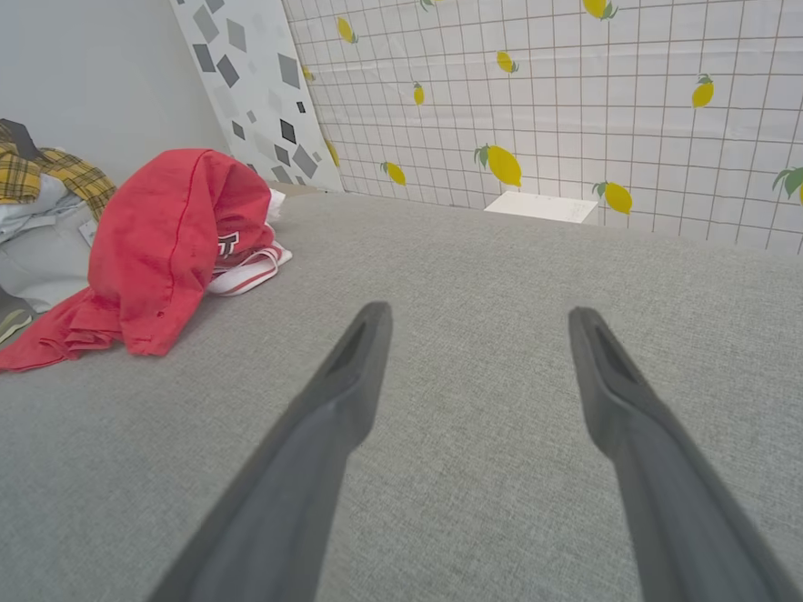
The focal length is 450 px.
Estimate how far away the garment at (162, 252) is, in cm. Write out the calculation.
Actual size ≈ 25.7 cm
Endpoints: (12, 371), (260, 177)
Apparent size = √((260 − 12)² + (371 − 177)²) = 315 px
Depth = focal length × actual size ÷ apparent size = 450 × 25.7 ÷ 315 = 36.7 cm
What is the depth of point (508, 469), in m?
0.20
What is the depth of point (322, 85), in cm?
116.3
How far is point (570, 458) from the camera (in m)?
0.20
